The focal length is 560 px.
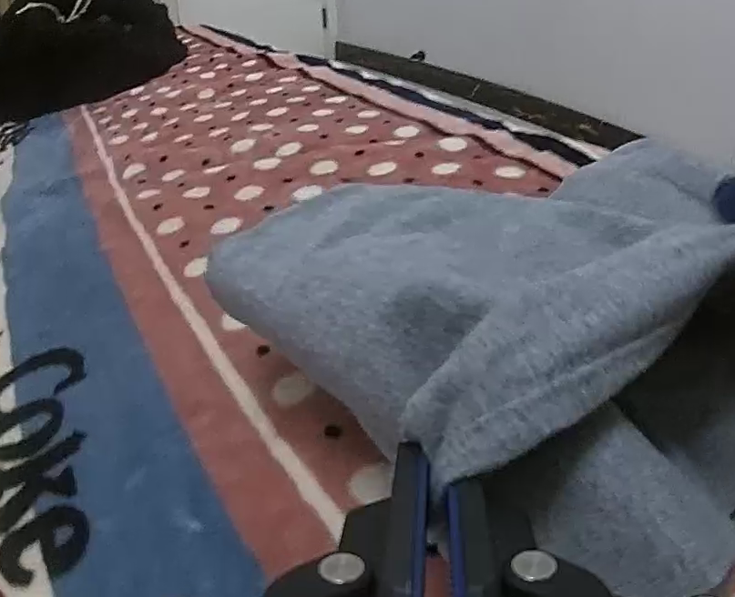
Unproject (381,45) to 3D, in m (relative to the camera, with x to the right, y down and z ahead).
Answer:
(0.040, -1.183, 2.427)

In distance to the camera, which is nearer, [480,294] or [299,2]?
[480,294]

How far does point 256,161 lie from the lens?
422mm

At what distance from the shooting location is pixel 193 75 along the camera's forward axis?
2.257 feet

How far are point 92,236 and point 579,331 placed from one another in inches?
14.04

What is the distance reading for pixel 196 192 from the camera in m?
0.393

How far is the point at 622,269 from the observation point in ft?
0.389

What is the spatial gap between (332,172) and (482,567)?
0.344 metres

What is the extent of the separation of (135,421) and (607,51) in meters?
1.736

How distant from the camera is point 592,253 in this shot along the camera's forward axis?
0.168 metres

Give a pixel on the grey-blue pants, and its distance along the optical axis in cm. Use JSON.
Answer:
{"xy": [484, 299], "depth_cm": 13.4}

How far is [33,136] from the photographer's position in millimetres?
605

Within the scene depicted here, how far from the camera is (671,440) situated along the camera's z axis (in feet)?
0.480

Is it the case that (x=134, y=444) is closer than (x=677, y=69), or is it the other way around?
(x=134, y=444)

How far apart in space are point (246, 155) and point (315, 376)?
318 mm

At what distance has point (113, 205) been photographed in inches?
15.68

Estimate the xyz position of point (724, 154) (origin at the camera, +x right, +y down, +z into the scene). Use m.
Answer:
(1.008, -0.426, 1.327)
